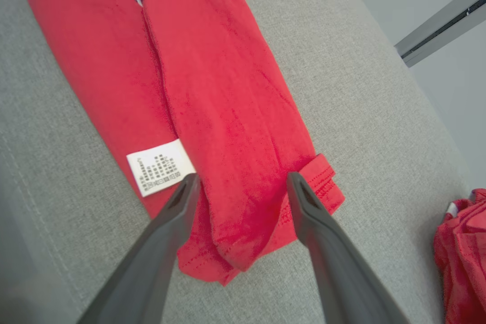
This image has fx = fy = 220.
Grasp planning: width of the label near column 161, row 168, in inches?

1.2

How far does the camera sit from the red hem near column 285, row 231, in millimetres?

137

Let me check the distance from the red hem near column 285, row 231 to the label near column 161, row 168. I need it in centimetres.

8.4

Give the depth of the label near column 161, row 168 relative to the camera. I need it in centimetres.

12.6

